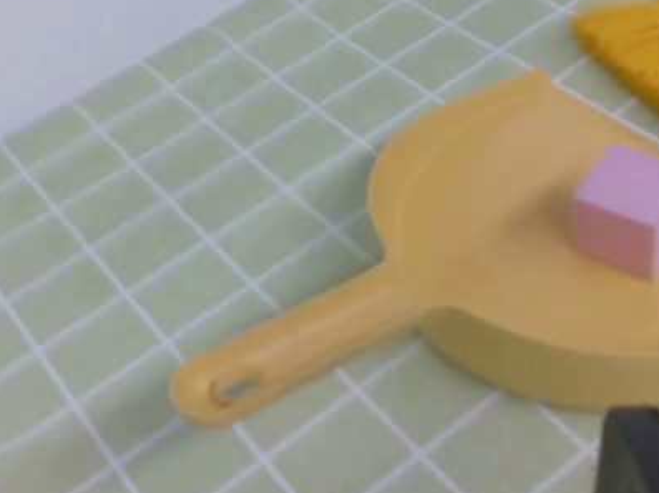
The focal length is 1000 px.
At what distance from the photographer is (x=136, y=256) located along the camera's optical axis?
1.676ft

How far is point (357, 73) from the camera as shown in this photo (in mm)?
585

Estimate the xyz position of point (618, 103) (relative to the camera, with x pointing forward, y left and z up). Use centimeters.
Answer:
(52.9, -14.9, 7.4)

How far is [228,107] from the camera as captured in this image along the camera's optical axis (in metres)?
0.58

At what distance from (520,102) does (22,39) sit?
0.896 feet

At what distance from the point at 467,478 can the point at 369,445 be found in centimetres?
4.2

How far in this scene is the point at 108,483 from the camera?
0.42 m

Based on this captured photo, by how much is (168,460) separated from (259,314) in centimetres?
8.3

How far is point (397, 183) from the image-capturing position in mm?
505

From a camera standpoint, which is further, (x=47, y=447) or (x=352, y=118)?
(x=352, y=118)

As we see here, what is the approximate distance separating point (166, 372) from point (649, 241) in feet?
0.72

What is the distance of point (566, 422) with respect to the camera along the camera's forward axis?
405 mm

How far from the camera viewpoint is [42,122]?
60.1 cm

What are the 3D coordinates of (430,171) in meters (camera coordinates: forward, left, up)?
(0.514, -0.052, 0.038)

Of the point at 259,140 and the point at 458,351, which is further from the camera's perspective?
the point at 259,140

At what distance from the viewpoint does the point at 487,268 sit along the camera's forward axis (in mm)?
466

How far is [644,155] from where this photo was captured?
45.1 cm

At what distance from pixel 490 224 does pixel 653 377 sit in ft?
0.38

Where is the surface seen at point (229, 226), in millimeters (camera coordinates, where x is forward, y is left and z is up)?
(515, 51, 10)

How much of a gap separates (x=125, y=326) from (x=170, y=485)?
94 millimetres

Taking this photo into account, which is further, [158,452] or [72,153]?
[72,153]
